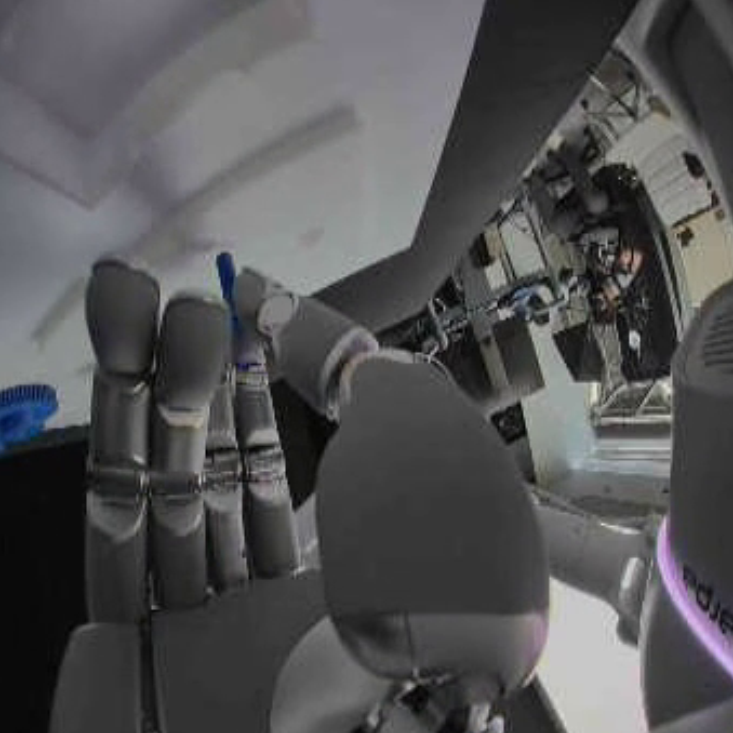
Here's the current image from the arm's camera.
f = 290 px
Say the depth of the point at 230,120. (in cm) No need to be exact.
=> 7 cm
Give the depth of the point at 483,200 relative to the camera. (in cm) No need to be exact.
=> 24 cm
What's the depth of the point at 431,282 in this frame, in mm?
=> 444 mm
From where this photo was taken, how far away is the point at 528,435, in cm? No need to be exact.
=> 300 cm
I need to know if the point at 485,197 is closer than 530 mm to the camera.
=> yes
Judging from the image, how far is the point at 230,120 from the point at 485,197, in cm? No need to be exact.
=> 22 cm
